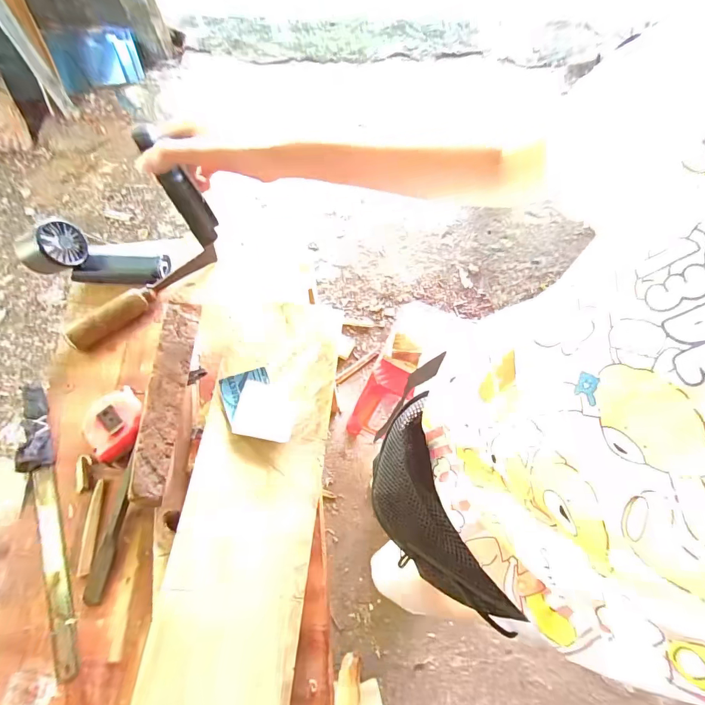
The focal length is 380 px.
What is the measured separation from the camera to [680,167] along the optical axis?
17.9 cm

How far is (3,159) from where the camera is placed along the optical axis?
5.646 feet

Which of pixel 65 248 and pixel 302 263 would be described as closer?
pixel 65 248

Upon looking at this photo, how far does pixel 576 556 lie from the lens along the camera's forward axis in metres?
0.221

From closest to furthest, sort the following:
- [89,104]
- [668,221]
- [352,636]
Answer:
[668,221] < [352,636] < [89,104]

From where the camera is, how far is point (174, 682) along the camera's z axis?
323 mm

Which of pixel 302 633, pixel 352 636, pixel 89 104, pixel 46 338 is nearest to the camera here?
pixel 302 633

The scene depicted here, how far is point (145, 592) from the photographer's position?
38.0 centimetres

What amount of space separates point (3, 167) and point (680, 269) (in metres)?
2.450

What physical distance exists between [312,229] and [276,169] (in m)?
1.257

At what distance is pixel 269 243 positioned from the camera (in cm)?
157.0

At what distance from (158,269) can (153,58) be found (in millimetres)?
1893

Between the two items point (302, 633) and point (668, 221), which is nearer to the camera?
point (668, 221)

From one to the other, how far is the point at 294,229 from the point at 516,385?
1.464 meters

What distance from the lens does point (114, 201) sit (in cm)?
168.8

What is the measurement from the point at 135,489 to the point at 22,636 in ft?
0.602

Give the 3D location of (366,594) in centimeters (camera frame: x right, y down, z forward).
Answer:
(4.3, 73.6, 115.3)

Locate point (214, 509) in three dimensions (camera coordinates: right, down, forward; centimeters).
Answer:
(-13.5, 15.4, 37.3)

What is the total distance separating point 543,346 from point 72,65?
2652 millimetres

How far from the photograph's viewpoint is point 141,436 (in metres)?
0.378

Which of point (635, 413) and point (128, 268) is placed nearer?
point (635, 413)

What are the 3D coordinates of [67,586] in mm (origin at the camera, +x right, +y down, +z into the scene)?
(-290, 237, 386)

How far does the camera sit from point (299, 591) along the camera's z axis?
37.2 centimetres
